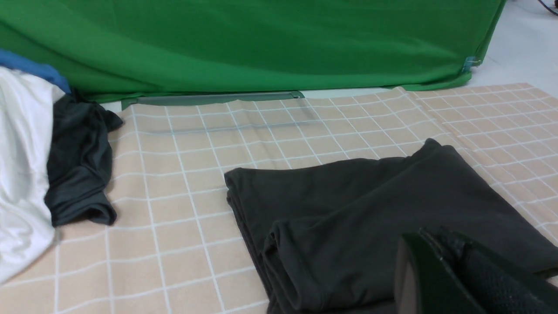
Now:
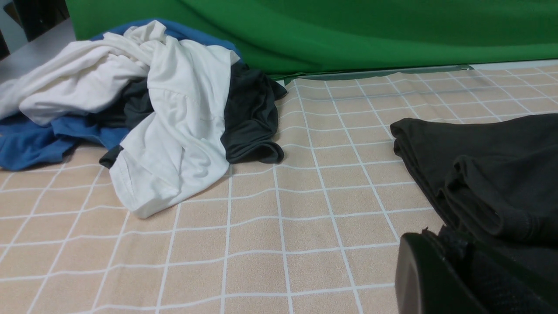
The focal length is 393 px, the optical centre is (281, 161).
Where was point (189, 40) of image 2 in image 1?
[1, 68]
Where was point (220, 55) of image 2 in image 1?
[39, 92]
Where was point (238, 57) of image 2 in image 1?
[62, 93]
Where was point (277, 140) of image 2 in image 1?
[110, 191]
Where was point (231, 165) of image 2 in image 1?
[57, 229]
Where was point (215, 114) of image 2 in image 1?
[36, 169]
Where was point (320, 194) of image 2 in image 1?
[154, 261]
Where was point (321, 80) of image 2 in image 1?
[161, 105]
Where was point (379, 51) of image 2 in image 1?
[219, 76]
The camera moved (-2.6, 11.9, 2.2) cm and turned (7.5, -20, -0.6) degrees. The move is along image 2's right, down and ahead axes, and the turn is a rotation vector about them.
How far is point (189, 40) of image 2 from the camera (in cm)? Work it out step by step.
In image 1: (1, 68)
Lens distortion: small
Corrected for the turn = (1, 68) rotated by (-7.5, 20, 0.6) degrees = (176, 130)
Shift in y = 130 - 40 = 90 px
Pixels from centre = 130 - 161 = -31 px
Depth = (focal length * move down - pixels from centre * move ahead) / shift = (393 * 11.9 - (-31) * 2.2) / 90 = (4676.7 - (-68.2)) / 90 = 4744.9 / 90 = 52.7 cm
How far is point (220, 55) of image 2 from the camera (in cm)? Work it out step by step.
In image 1: (39, 92)
Lens distortion: small
Corrected for the turn = (39, 92) rotated by (-7.5, 20, 0.6) degrees = (202, 149)
Shift in y = 149 - 55 = 94 px
Pixels from centre = 149 - 161 = -12 px
Depth = (focal length * move down - pixels from centre * move ahead) / shift = (393 * 11.9 - (-12) * 2.2) / 94 = (4676.7 - (-26.4)) / 94 = 4703.1 / 94 = 50.0 cm
